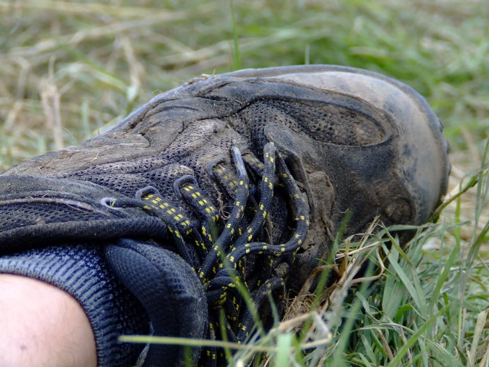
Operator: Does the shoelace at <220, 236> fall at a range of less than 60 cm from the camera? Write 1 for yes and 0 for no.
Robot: 1
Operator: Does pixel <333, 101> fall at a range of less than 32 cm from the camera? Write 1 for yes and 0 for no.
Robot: 0
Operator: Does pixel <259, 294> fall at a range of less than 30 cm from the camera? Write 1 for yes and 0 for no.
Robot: 0
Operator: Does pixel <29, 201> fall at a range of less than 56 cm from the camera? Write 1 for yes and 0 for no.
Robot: 1
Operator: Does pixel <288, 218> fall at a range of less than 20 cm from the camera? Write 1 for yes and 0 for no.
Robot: 0
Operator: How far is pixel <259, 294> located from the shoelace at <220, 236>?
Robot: Around 40 mm
